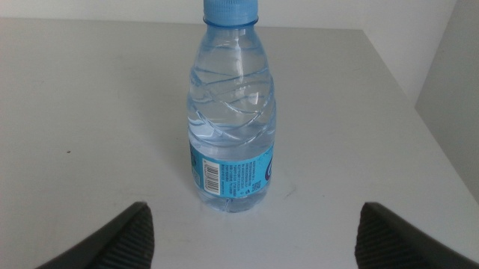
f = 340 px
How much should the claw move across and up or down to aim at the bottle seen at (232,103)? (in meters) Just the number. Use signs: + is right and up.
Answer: [-0.012, +0.014]
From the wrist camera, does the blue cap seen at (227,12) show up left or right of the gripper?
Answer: left
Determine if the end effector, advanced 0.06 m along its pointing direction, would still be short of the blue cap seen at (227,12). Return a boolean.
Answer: True
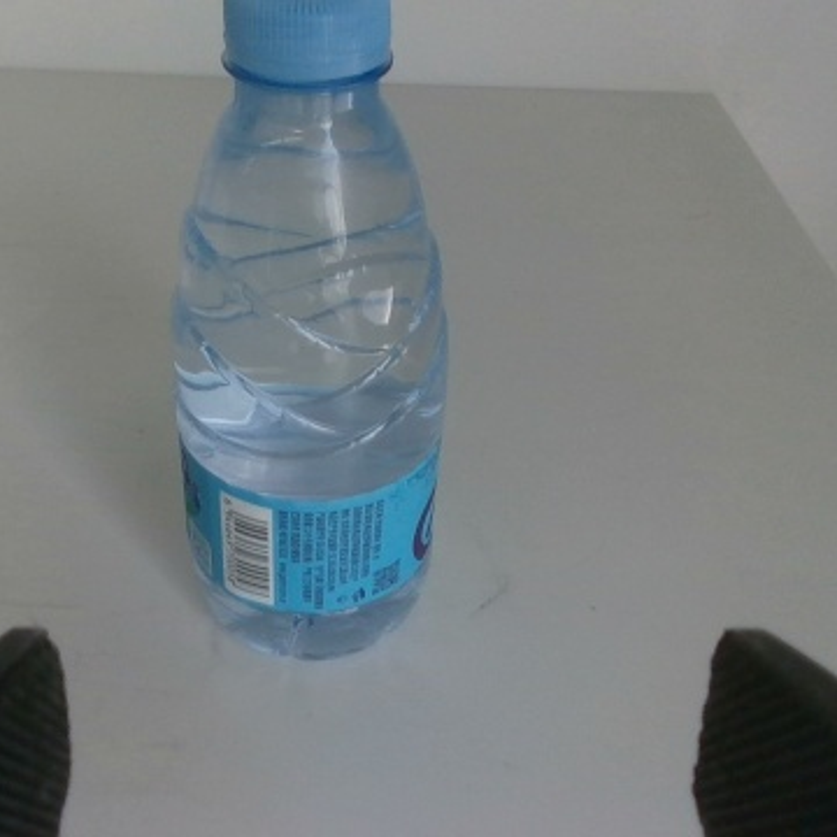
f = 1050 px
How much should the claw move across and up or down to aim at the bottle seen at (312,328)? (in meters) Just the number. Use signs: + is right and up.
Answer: [-0.012, +0.012]
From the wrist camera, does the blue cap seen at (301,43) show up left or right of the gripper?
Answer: left
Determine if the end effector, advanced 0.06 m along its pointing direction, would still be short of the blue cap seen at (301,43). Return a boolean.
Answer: True
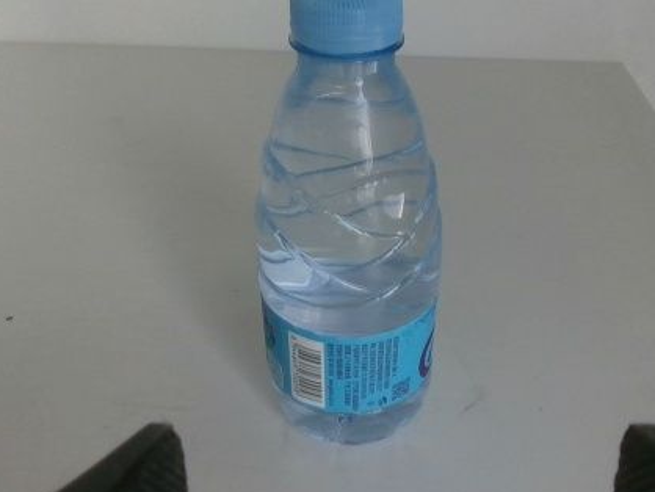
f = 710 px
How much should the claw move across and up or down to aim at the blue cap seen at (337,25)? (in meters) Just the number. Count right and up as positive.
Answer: [-0.015, +0.069]
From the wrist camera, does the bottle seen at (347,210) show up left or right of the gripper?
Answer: left
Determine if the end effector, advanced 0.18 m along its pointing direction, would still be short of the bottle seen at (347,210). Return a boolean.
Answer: False
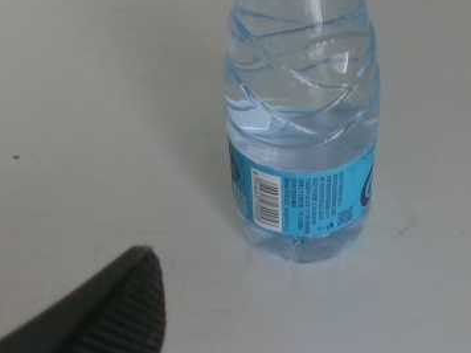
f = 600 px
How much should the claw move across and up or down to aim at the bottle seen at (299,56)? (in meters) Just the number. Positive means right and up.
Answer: [-0.013, +0.020]
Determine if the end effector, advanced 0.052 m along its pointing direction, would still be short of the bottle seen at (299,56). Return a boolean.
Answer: True
